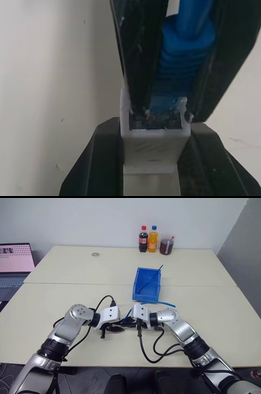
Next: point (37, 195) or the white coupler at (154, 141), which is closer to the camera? the white coupler at (154, 141)
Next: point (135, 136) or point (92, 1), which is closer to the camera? point (135, 136)
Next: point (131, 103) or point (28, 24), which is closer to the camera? point (131, 103)
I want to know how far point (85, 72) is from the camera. 5.0 inches
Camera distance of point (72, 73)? 4.9 inches
